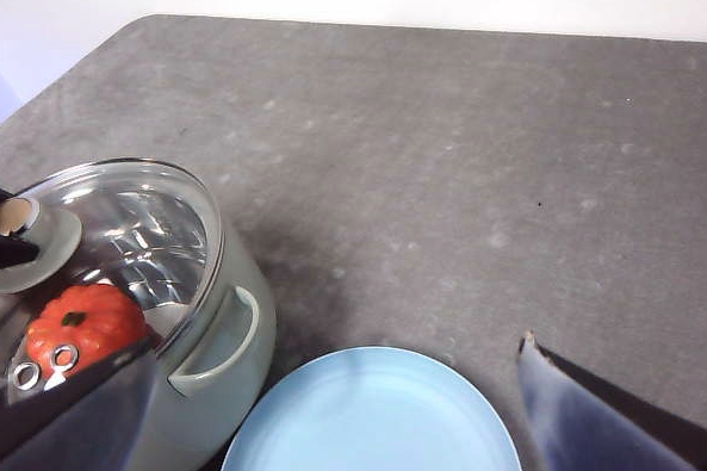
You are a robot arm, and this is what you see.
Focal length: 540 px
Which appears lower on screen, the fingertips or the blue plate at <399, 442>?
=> The blue plate at <399, 442>.
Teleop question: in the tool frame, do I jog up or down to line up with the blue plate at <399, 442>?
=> Down.
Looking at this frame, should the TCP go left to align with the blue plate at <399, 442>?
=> Nope.
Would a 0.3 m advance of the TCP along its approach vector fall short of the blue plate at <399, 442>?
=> Nope.
